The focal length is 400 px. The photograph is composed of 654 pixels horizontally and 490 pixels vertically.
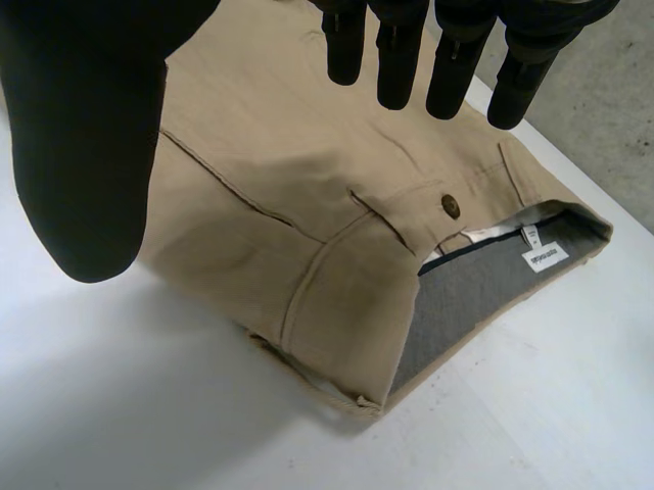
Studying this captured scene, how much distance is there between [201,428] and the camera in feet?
0.436

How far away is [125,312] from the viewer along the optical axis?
0.147m

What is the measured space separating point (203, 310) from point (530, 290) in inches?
8.97

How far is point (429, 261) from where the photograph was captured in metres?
0.245

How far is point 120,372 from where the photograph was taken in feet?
0.440

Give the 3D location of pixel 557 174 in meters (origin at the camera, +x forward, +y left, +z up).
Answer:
(0.524, -0.307, 0.089)

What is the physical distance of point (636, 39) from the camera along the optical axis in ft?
1.753

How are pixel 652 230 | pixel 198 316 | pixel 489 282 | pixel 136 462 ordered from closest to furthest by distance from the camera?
pixel 136 462 < pixel 198 316 < pixel 489 282 < pixel 652 230

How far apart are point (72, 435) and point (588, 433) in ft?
0.806

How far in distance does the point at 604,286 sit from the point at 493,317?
0.183m

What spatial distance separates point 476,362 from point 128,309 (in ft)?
0.560

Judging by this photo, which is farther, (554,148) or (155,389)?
(554,148)

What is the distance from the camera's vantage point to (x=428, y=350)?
20.3cm

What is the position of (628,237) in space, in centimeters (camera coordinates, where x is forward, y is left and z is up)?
(49.4, -37.9, 0.5)

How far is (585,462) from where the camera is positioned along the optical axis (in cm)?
20.3

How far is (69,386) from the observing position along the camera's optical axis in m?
0.127
